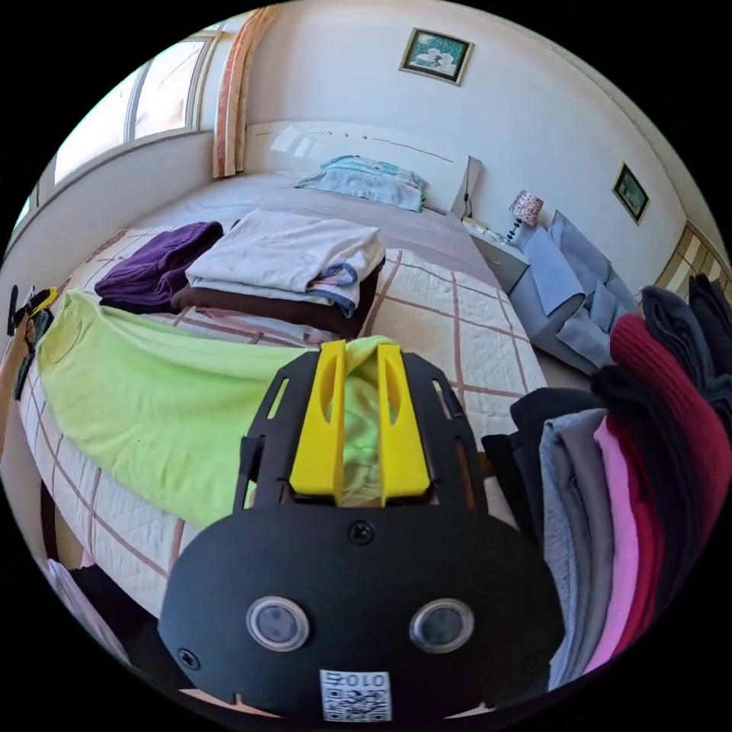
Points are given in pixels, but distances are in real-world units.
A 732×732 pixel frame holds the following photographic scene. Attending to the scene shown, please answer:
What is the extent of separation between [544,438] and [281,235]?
41.6 centimetres

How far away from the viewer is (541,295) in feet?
3.85

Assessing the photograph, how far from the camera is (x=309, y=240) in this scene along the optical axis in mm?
287

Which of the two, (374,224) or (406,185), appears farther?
(406,185)

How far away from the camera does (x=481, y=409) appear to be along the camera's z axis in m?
0.35

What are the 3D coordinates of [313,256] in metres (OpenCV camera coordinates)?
(-0.070, -0.157, 0.259)

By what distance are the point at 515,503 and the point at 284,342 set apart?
14.98 inches

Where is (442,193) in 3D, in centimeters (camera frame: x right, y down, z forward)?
(60.4, -141.3, 126.4)

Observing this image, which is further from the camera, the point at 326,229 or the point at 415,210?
the point at 415,210

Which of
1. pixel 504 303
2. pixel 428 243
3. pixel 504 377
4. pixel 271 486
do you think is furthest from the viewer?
pixel 428 243

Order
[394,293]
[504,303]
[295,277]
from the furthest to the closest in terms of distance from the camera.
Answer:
[504,303], [394,293], [295,277]

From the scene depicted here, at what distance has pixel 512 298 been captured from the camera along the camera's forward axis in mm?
1511

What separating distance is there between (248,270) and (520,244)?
2187mm

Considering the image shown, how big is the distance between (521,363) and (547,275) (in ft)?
4.32

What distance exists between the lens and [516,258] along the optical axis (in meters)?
1.31

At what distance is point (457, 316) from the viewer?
19.31 inches

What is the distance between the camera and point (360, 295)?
0.28 meters

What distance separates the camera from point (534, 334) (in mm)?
1237

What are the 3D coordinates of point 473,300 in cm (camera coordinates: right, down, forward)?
(31.6, -21.1, 55.8)

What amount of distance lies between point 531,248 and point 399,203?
1.19 metres

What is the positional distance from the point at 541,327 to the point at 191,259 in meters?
1.80

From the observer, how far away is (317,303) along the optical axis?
0.875ft

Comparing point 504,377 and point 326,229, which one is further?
point 504,377
